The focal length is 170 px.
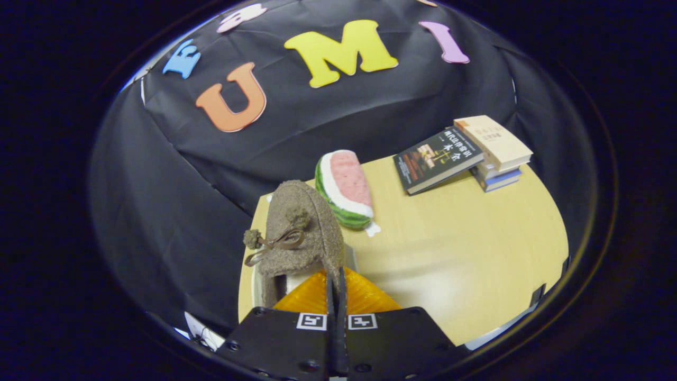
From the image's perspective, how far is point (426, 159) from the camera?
481 mm

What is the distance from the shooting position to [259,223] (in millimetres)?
646

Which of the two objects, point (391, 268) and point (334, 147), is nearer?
point (391, 268)

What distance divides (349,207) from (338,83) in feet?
1.72

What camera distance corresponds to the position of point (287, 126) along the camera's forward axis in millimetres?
632

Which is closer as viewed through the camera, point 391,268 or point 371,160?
point 391,268

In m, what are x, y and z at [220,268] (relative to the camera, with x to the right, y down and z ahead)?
(-0.705, 0.489, 0.686)

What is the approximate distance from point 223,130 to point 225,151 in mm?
126

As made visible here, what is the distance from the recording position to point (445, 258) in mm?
323

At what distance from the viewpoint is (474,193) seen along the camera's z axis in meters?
0.40

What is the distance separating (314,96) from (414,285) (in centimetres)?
76.2

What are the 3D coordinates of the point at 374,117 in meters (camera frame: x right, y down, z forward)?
(0.127, -0.360, 0.630)

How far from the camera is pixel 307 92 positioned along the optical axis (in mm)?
533

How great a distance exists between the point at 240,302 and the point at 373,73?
108.0 cm

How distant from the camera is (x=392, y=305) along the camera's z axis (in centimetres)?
7.6

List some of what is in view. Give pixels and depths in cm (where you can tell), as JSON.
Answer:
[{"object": "toy watermelon slice", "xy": [344, 187], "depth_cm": 44.2}, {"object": "shoe", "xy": [304, 233]}, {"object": "bench", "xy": [466, 249], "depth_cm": 31.1}]

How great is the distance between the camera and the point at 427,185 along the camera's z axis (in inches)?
17.90

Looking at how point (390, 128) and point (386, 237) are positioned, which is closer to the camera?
point (386, 237)
